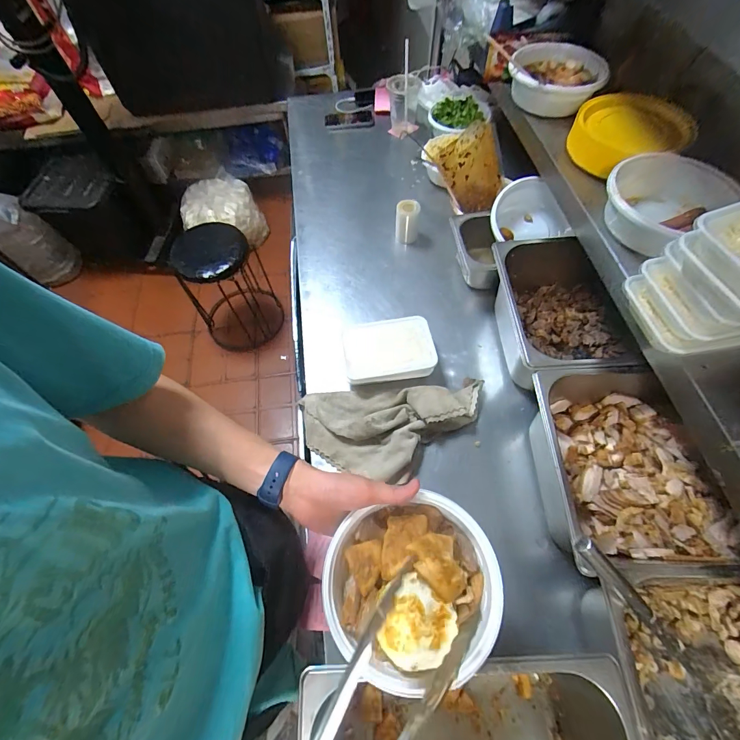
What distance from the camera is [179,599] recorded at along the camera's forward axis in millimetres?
289

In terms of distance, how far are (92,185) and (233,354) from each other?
0.897 metres

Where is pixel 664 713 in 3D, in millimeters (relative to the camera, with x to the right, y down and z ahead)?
(370, 431, 458)

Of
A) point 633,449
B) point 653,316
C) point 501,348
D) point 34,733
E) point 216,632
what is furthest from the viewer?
point 501,348

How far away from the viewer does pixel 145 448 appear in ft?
1.309

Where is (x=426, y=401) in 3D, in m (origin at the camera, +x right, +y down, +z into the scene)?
(0.096, 0.053, 0.619)

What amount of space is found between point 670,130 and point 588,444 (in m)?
0.492

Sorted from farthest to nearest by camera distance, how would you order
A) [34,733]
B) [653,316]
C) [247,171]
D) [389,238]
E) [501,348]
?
[247,171] → [389,238] → [501,348] → [653,316] → [34,733]

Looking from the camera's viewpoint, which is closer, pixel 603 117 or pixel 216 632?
pixel 216 632

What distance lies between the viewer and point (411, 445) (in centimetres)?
60.6

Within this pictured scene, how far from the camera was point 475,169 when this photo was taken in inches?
31.23

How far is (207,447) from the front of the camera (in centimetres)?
38.7

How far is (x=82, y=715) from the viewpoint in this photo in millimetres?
203

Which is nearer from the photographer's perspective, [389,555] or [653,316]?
[389,555]

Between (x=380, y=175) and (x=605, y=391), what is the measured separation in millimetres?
798

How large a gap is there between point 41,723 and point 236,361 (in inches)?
59.72

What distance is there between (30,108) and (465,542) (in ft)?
7.233

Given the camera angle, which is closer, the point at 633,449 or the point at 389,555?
the point at 389,555

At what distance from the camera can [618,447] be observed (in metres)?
0.570

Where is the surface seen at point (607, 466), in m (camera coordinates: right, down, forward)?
(0.374, 0.152, 0.575)

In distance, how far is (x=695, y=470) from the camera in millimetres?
515

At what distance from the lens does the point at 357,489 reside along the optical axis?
377mm

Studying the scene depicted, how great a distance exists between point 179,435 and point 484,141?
2.576 ft
